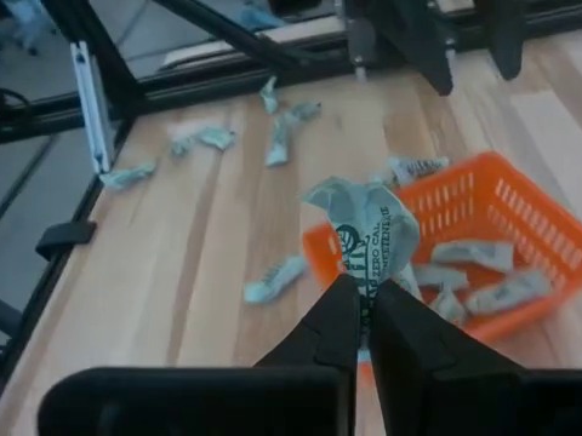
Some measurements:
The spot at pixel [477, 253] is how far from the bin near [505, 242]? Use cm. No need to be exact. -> 3cm
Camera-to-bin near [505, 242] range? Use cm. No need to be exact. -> 27cm
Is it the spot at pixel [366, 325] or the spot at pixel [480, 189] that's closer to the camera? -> the spot at pixel [366, 325]
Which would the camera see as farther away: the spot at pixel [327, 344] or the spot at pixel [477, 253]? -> the spot at pixel [477, 253]
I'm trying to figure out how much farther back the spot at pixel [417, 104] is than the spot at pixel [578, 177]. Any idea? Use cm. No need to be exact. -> 11cm
